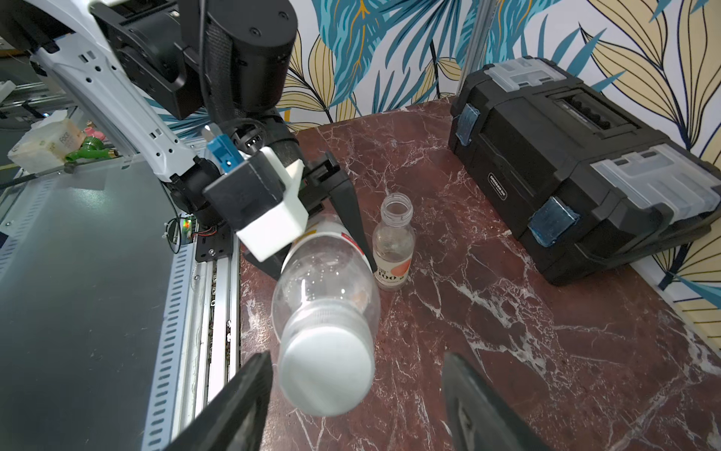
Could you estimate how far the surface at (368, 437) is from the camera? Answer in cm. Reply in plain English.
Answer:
I'd estimate 35.0 cm.
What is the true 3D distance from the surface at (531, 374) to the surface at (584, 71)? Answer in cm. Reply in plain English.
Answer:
Roughly 54.0 cm.
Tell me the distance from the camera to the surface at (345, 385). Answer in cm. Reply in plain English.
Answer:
I'd estimate 9.6 cm.
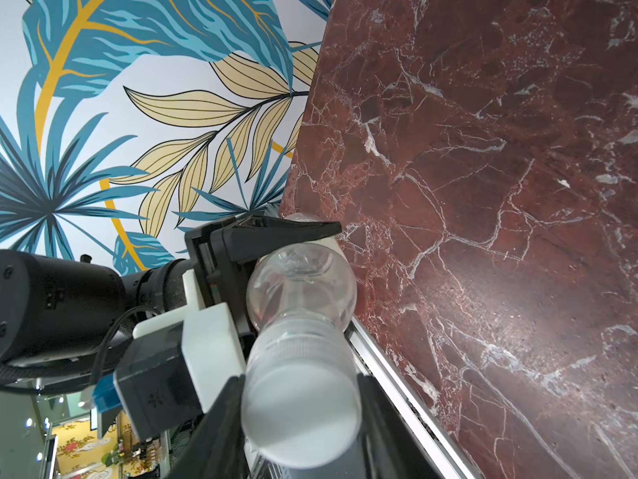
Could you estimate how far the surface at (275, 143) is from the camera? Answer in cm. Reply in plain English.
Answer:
I'd estimate 66.5 cm.
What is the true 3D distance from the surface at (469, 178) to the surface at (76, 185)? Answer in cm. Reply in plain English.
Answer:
Roughly 66.3 cm.
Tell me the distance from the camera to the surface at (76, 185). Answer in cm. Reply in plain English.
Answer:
I'd estimate 48.7 cm.
